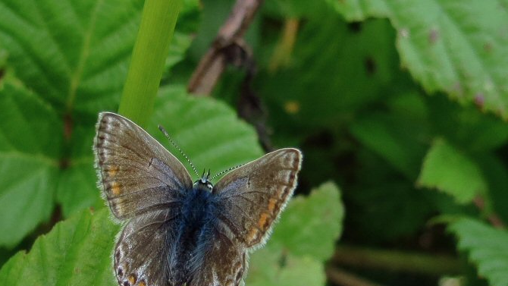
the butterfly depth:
148 mm.
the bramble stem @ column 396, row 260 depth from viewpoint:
205 mm.
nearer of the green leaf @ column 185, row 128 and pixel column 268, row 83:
The green leaf @ column 185, row 128.
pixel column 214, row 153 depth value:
155 mm.
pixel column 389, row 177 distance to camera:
203 mm.
